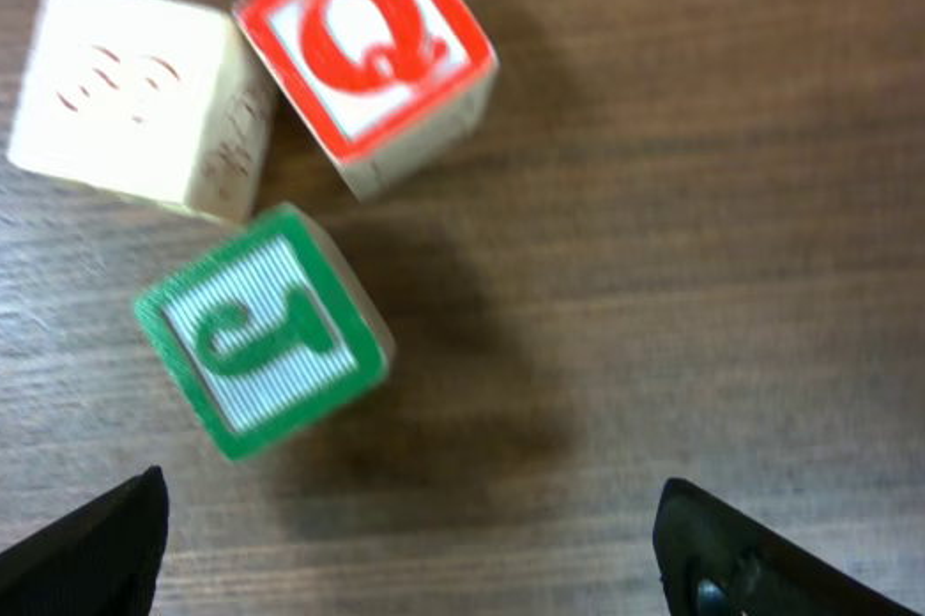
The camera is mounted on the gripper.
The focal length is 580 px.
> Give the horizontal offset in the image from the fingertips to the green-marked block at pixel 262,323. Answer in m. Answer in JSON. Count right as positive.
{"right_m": -0.022}
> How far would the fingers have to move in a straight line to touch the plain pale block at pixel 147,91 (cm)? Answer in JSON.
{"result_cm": 7.8}
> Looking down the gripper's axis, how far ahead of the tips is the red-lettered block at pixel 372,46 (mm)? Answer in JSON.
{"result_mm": 21}
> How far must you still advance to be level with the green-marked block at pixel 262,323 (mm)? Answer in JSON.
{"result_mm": 5}
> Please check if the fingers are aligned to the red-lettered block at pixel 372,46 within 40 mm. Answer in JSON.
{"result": false}
